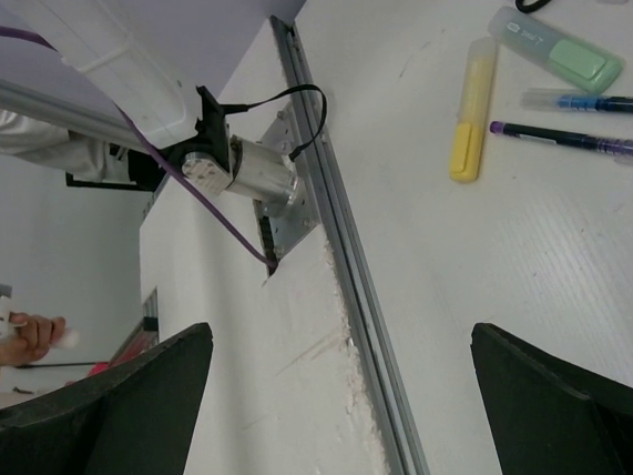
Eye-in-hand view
To slide the silver rail seen at column 356, row 296 until it touches the green marker seen at column 557, row 48, which way, right or left, must the silver rail seen at column 356, row 296 be pushed as seen in the image?
=> right
If a pointer landed on the green marker seen at column 557, row 48 when it was meant for the silver rail seen at column 356, row 296, which direction would correct it, left or right?
=> left
Towing the silver rail seen at column 356, row 296 and the green marker seen at column 557, row 48 away from the lens together, is the green marker seen at column 557, row 48 the trailing one?
=> yes
Once the picture is rotated 180 degrees, which would have the larger top-origin y pixel value, the green marker seen at column 557, row 48 or the silver rail seen at column 356, row 296?
=> the green marker
